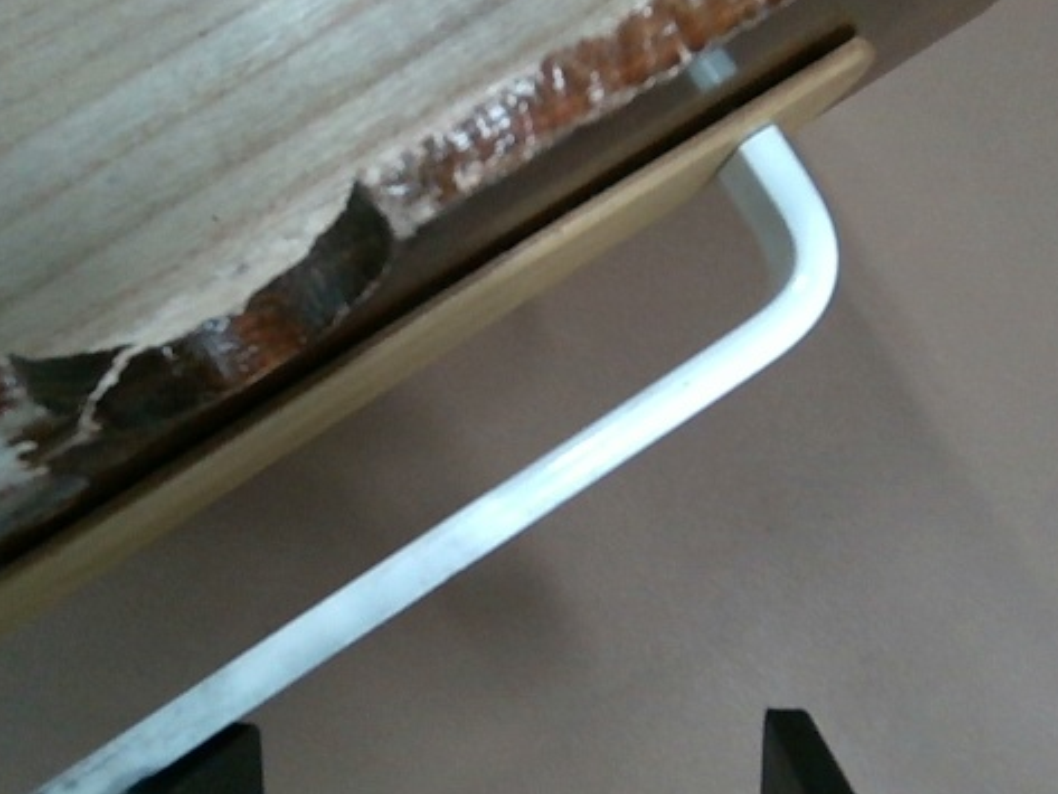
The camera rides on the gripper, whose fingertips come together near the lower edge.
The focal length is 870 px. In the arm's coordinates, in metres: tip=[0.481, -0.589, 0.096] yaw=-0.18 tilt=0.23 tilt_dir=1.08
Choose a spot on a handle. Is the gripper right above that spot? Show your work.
Handle: at (511, 511)
Spot straight below the gripper: (505, 673)
Gap right in the image: about 0.000 m
Gap up in the image: about 0.045 m
Image right, in the arm's axes = (cos(yaw), sin(yaw)) = (cos(-0.18), sin(-0.18)) = (0.984, -0.179)
Image up, in the arm's axes = (-sin(yaw), cos(yaw)) = (0.179, 0.984)
Move = gap right * image right + gap up * image up = 0.000 * (0.984, -0.179) + 0.045 * (0.179, 0.984) = (0.008, 0.044) m
Target = tip + move = (0.481, -0.589) + (0.008, 0.044) = (0.489, -0.545) m
Length of the move = sqrt(0.008^2 + 0.044^2) = 0.045 m
Lined up (within 0.02 m)? 0.045 >= 0.02, so no
